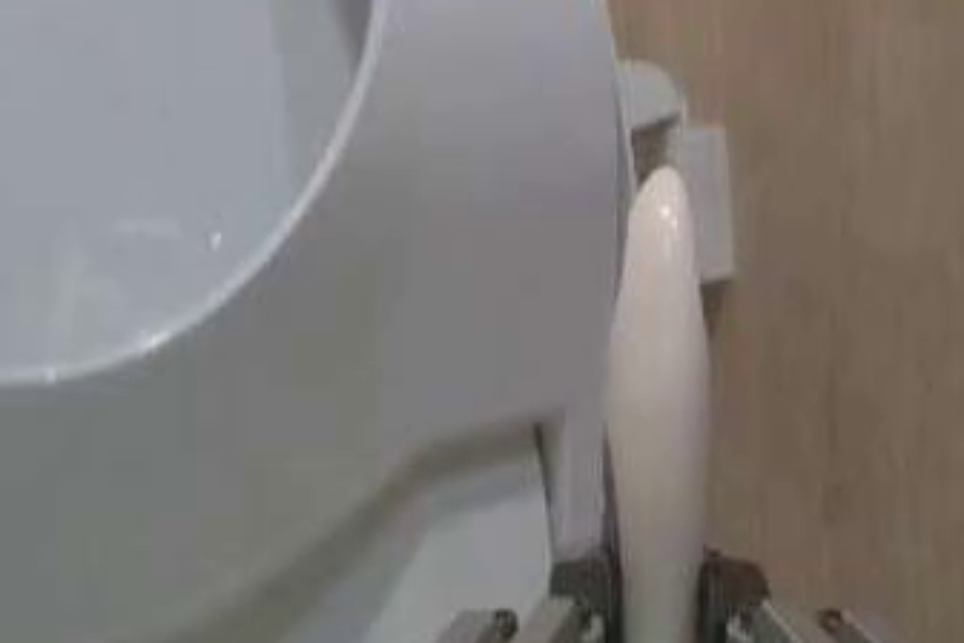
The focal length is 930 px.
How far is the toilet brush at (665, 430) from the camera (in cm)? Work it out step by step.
Actual span ≈ 2.0 cm
Opposite edges: (606, 430), (707, 430)
Apparent span = 707 − 606 = 101 px
Depth = focal length × actual span / apparent span = 930 × 2.0 / 101 = 18.4 cm
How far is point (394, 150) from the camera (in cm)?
27.5
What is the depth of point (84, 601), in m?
0.228
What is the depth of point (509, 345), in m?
0.295
